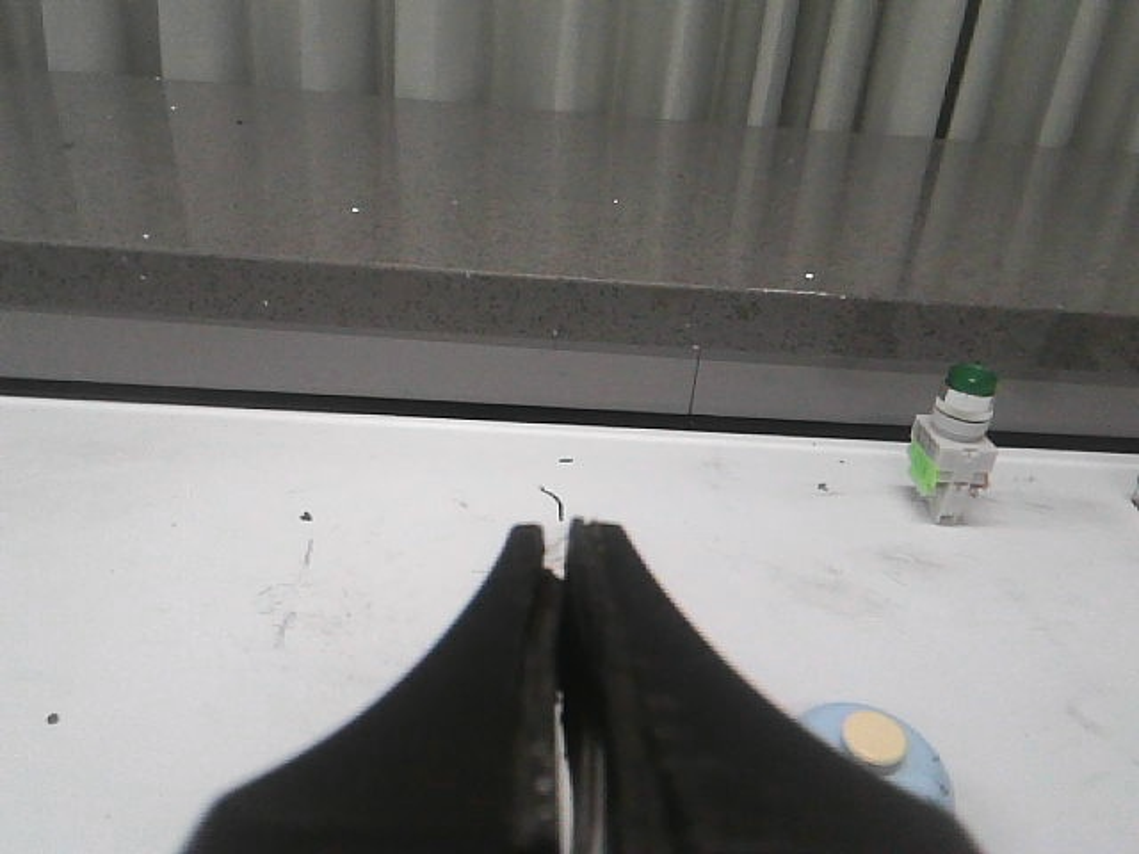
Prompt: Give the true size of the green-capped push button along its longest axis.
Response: 3.3 inches

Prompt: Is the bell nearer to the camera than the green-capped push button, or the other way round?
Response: the bell

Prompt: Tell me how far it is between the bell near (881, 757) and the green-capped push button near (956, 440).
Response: 8.6 inches

